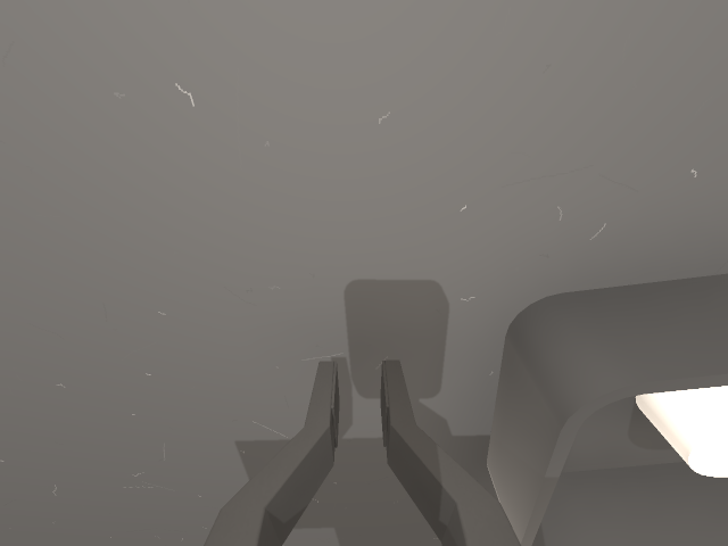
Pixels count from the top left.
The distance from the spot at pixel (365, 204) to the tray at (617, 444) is 19.3 centimeters.
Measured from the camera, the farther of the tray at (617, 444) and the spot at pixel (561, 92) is the tray at (617, 444).
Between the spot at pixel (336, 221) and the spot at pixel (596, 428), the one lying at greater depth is the spot at pixel (596, 428).
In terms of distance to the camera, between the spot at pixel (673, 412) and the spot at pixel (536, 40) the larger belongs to the spot at pixel (673, 412).
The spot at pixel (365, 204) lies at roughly 9.9 centimeters from the camera.
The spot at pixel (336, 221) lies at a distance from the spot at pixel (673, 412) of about 15.8 centimeters.
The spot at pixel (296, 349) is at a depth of 13.1 centimeters.
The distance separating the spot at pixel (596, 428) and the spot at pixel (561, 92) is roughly 16.5 centimeters.
